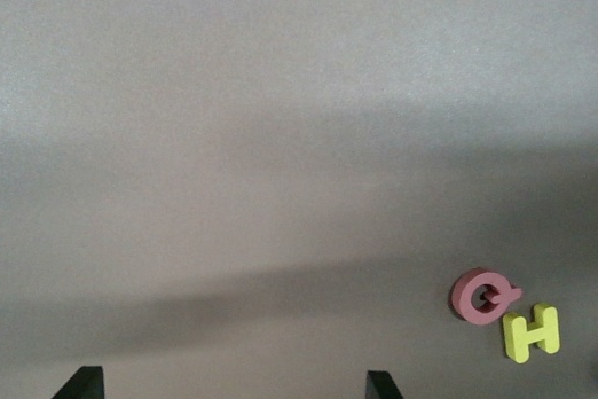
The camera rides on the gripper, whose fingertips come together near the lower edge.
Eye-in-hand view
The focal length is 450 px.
Measured only along the gripper's pointing direction, how far away from the fingertips is the pink q-like letter at x=501, y=294? 9.4 cm.
fingertips to the yellow h-like letter at x=541, y=333, forward component along the gripper's axis only? 10.1 cm.
distance left right from fingers to the yellow h-like letter at x=541, y=333? Right: 17.8 cm.
